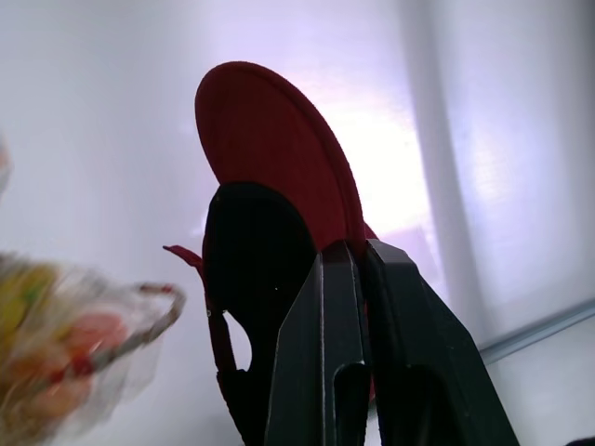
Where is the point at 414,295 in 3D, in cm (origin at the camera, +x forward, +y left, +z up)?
(7.1, -2.4, -1.4)

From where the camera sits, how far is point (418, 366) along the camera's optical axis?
2.37 inches

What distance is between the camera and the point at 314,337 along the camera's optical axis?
66 millimetres

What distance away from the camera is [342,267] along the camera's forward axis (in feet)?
0.268

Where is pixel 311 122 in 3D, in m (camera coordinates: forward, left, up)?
(0.104, -0.005, 0.028)

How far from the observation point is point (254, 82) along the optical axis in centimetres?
11.9

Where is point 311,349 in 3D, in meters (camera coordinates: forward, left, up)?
(0.064, -0.003, -0.022)

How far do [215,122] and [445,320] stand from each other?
0.117m

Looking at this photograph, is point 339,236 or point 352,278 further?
point 339,236

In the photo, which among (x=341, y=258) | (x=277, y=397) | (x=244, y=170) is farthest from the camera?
(x=244, y=170)

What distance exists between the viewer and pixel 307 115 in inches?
4.11

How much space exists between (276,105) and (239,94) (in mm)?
22

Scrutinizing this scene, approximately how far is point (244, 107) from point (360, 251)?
7.0 centimetres

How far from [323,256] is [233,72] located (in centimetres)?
7.7

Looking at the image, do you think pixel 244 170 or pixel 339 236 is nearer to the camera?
pixel 339 236

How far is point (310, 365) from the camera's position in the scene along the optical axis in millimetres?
62

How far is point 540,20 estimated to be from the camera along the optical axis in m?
0.858

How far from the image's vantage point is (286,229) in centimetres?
13.6

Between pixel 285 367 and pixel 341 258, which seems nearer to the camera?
pixel 285 367

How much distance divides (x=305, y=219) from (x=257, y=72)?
51 millimetres

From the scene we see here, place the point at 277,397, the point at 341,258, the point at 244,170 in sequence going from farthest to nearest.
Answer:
1. the point at 244,170
2. the point at 341,258
3. the point at 277,397

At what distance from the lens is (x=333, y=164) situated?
10.0cm
